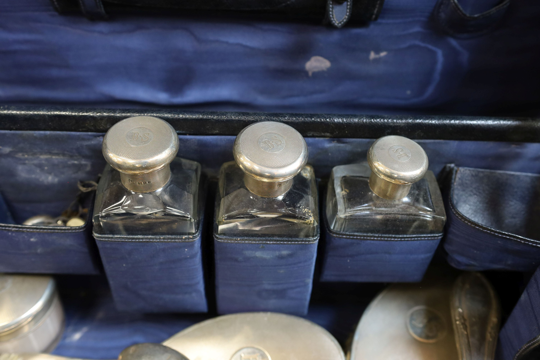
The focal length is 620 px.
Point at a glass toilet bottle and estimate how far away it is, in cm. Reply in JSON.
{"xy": [386, 192], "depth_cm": 36.2}
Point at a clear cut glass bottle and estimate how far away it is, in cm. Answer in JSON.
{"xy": [146, 182], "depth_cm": 35.0}
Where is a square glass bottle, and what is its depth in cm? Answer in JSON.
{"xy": [150, 219], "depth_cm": 35.8}
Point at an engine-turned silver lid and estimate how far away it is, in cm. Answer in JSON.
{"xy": [141, 151], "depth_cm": 33.6}
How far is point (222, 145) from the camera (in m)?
0.389
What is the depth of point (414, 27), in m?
0.388
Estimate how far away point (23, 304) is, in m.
0.400
